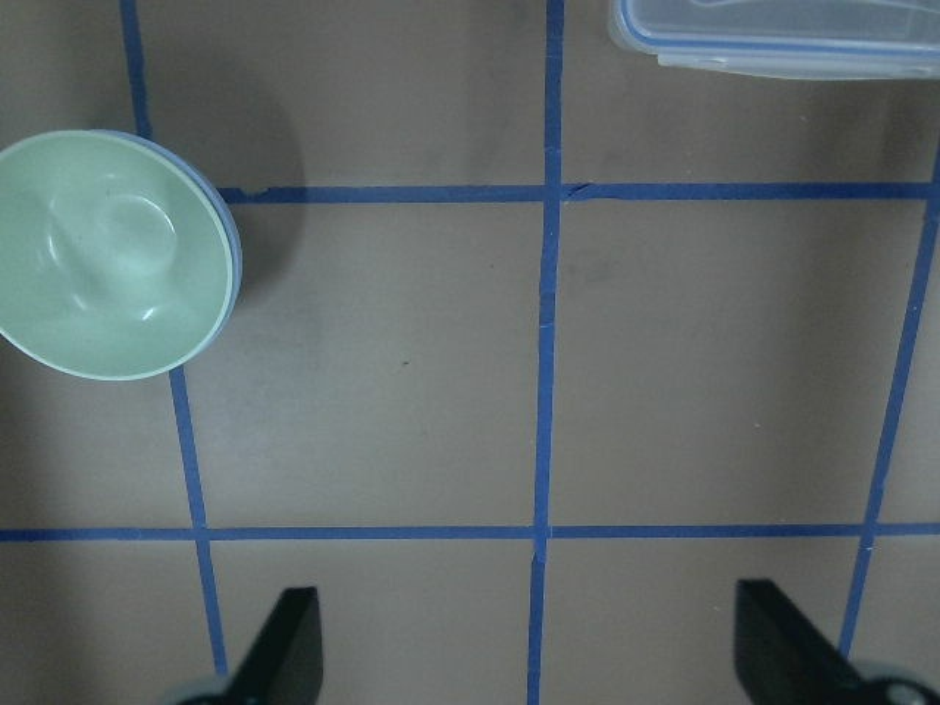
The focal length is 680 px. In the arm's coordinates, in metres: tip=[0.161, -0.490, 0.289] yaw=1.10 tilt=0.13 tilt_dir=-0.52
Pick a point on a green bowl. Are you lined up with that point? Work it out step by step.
Green bowl: at (122, 256)
Going straight down, the gripper lands at: (493, 334)
Error right in the picture ≈ -0.228 m
Error up in the picture ≈ 0.058 m
Picture right, in the arm's axes = (cos(yaw), sin(yaw)) = (cos(1.10), sin(1.10)) = (0.454, 0.891)
Picture up, in the arm's axes = (-sin(yaw), cos(yaw)) = (-0.891, 0.454)
Move = error right × picture right + error up × picture up = -0.228 × (0.454, 0.891) + 0.058 × (-0.891, 0.454) = (-0.155, -0.177) m
Target = tip + move = (0.161, -0.490) + (-0.155, -0.177) = (0.006, -0.667) m
Length of the move = √((-0.155)² + (-0.177)²) = 0.235 m
Lined up (within 0.02 m)? 0.235 ≥ 0.02, so no
